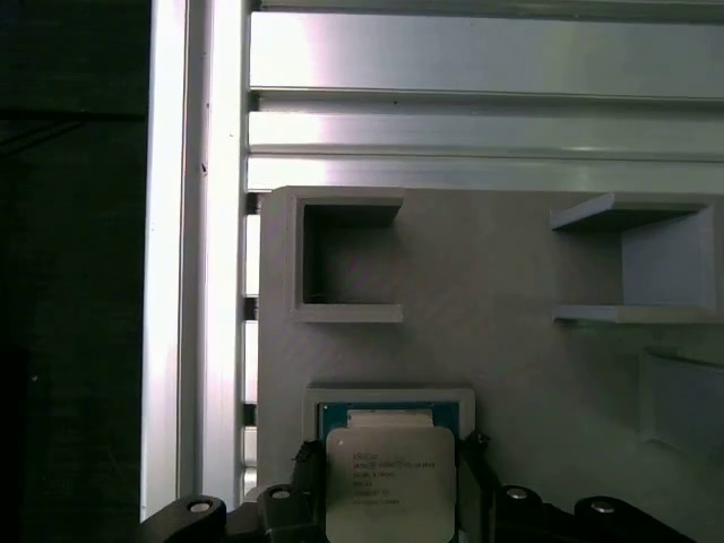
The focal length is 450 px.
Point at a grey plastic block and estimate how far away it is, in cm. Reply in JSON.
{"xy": [682, 389], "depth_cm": 14.8}
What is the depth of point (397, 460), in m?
0.144
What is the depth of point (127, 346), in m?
0.986
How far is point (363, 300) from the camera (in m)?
0.165
